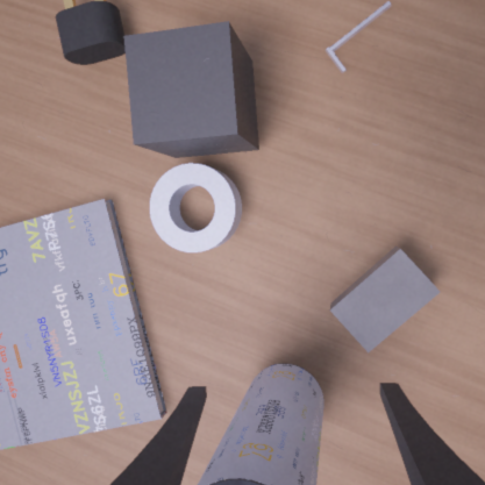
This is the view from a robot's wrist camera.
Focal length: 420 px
* **the book offset left or right of the jaws:** 0.19 meters to the left
* **the can in-plane end effector correction:** 0.01 meters to the left and 0.04 meters down
* **the block at (383, 299) range from camera:** 0.26 meters
* **the roll of tape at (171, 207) up/down from approach axis (gripper frame):** 0.05 meters up
* **the block at (192, 91) left-right offset relative to the gripper:** 0.05 meters to the left
* **the charger left-right offset relative to the gripper:** 0.13 meters to the left
* **the block at (383, 299) horizontal side vs hand:** Right
